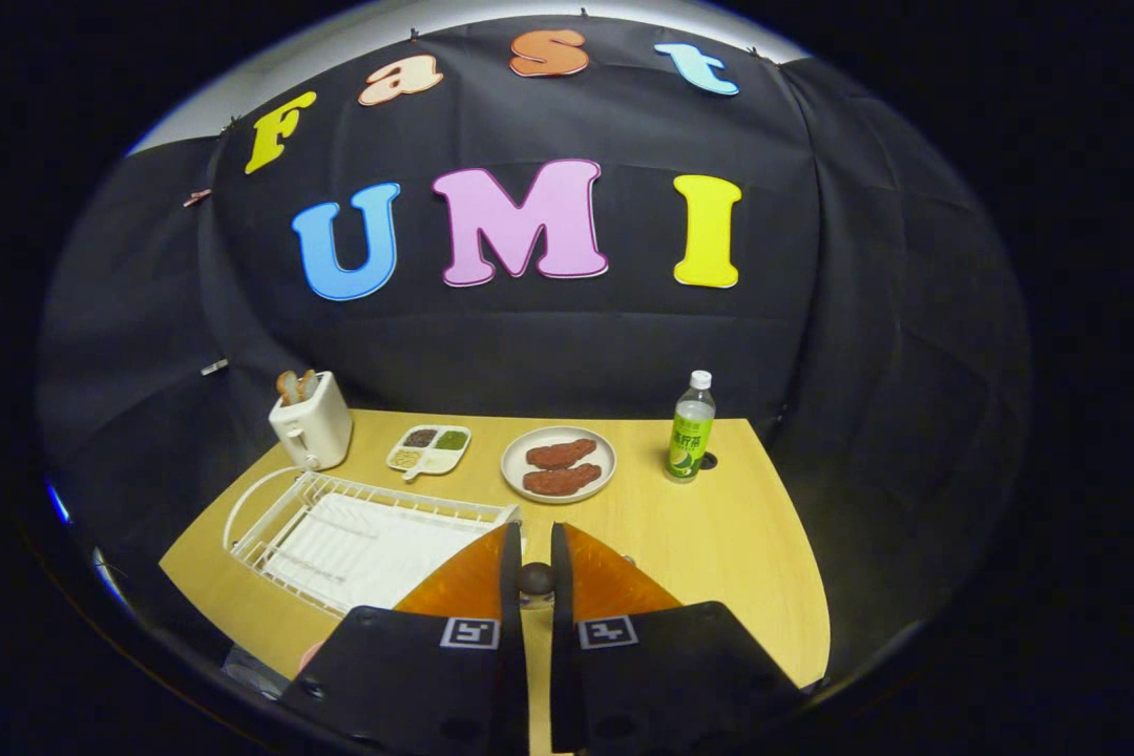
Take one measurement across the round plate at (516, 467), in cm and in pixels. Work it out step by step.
Real span: about 19.3 cm
Edge pixels: (501, 465), (615, 465)
Apparent span = 615 - 501 = 114 px
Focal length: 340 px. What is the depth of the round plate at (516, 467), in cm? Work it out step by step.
Depth = focal length * real span / apparent span = 340 * 19.3 / 114 = 57.6 cm
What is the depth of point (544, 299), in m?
0.686
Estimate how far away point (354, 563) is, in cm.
37.9
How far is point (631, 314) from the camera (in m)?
0.686
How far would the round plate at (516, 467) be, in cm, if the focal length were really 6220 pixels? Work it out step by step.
Depth = focal length * real span / apparent span = 6220 * 19.3 / 114 = 1053.0 cm
